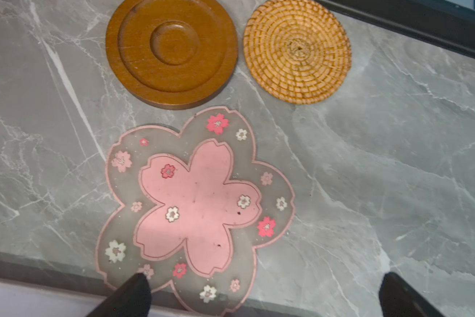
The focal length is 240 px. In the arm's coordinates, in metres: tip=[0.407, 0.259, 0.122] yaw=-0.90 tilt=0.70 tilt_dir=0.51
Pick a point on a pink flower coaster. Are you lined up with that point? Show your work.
Pink flower coaster: pixel (206, 201)
Going straight down, the gripper lands at: (244, 243)
Error right in the picture ≈ -0.031 m
Error up in the picture ≈ 0.031 m
Picture right, in the arm's axes = (cos(yaw), sin(yaw)) = (cos(-0.90), sin(-0.90)) = (0.622, -0.783)
Picture up, in the arm's axes = (-sin(yaw), cos(yaw)) = (0.783, 0.622)
Move = error right · picture right + error up · picture up = -0.031 · (0.622, -0.783) + 0.031 · (0.783, 0.622) = (0.005, 0.044) m
Target = tip + move = (0.407, 0.259) + (0.005, 0.044) = (0.412, 0.303) m
Distance to move = √(0.005² + 0.044²) = 0.044 m
Lined up (within 0.02 m)? 0.044 ≥ 0.02, so no
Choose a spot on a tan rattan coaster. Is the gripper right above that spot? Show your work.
Tan rattan coaster: pixel (298, 55)
Going straight down, the gripper lands at: (244, 243)
Error right in the picture ≈ 0.049 m
Error up in the picture ≈ 0.159 m
Picture right, in the arm's axes = (cos(yaw), sin(yaw)) = (cos(-0.90), sin(-0.90)) = (0.622, -0.783)
Picture up, in the arm's axes = (-sin(yaw), cos(yaw)) = (0.783, 0.622)
Move = error right · picture right + error up · picture up = 0.049 · (0.622, -0.783) + 0.159 · (0.783, 0.622) = (0.155, 0.061) m
Target = tip + move = (0.407, 0.259) + (0.155, 0.061) = (0.562, 0.320) m
Distance to move = √(0.155² + 0.061²) = 0.167 m
Lined up (within 0.02 m)? 0.167 ≥ 0.02, so no
